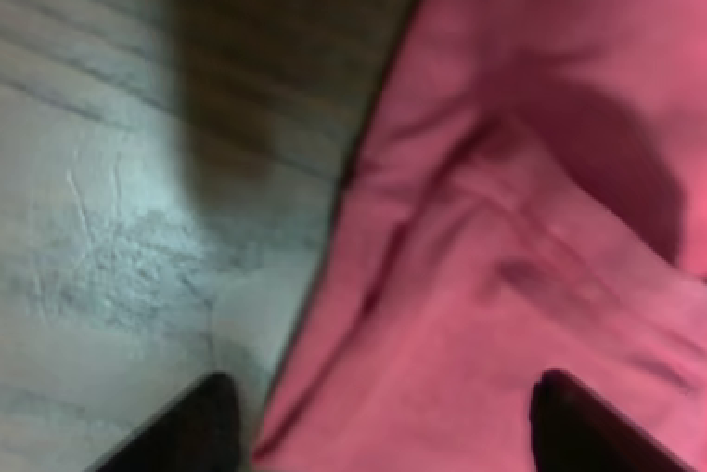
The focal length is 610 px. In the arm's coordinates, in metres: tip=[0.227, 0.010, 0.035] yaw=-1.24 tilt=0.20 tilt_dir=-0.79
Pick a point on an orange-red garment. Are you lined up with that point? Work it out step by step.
Orange-red garment: at (648, 212)
Spot straight below the gripper: (344, 258)
Gap right in the picture ≈ 0.075 m
Gap up in the picture ≈ 0.007 m
Picture right, in the arm's axes = (cos(yaw), sin(yaw)) = (cos(-1.24), sin(-1.24)) = (0.325, -0.946)
Picture up, in the arm's axes = (-sin(yaw), cos(yaw)) = (0.946, 0.325)
Move = gap right × picture right + gap up × picture up = 0.075 × (0.325, -0.946) + 0.007 × (0.946, 0.325) = (0.031, -0.069) m
Goal = tip + move = (0.227, 0.010) + (0.031, -0.069) = (0.258, -0.059) m
Length of the move = √(0.031² + (-0.069)²) = 0.076 m
Lined up (within 0.02 m)? 0.076 ≥ 0.02, so no
